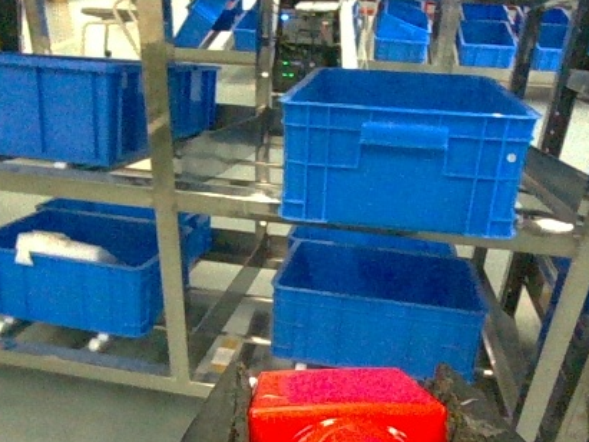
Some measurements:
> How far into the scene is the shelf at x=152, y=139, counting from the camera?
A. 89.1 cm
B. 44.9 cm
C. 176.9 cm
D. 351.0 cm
A.
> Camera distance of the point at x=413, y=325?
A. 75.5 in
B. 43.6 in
B.
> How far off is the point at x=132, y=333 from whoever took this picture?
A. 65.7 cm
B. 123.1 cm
B.
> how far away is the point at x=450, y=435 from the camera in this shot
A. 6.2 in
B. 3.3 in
B.
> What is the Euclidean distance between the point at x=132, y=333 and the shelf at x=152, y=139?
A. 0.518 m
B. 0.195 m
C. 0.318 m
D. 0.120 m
A.
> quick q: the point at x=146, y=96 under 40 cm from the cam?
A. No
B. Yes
A.
